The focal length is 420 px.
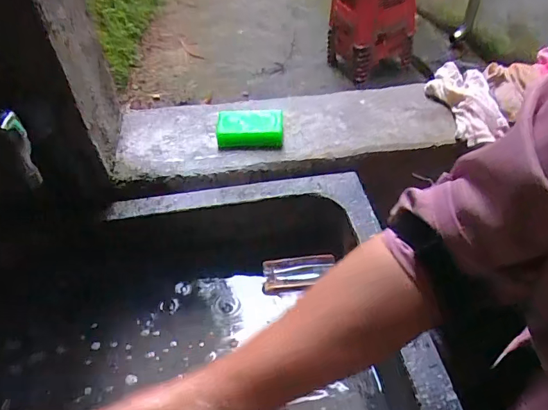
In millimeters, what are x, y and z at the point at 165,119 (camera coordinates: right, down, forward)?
(-192, -151, 738)

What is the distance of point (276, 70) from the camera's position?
2.660 m

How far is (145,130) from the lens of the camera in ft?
2.350

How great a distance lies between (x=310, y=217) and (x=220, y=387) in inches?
15.93

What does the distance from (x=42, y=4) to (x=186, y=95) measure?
1999 mm

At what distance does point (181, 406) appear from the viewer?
283mm

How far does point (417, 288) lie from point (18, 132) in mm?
425

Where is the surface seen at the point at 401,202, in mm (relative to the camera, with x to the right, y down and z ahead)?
(97, -2, 319)

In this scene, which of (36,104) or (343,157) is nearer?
(36,104)

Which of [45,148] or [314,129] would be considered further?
[314,129]

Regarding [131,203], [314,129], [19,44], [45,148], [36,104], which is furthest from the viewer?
[314,129]

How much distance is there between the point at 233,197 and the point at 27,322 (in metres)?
0.341

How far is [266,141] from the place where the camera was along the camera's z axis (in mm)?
674

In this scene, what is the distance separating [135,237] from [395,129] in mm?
452

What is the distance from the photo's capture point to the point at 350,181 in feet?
2.131

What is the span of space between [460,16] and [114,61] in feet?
6.963

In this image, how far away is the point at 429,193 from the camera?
0.971 feet

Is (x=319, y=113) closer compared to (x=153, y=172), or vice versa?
(x=153, y=172)

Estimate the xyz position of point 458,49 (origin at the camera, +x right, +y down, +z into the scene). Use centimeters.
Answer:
(109.7, -92.5, 248.7)

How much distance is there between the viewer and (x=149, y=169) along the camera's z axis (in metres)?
0.658

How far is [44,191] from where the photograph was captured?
58.6 centimetres

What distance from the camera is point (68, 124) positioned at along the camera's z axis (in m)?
0.541

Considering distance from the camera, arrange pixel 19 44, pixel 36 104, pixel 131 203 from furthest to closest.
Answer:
pixel 131 203 → pixel 36 104 → pixel 19 44
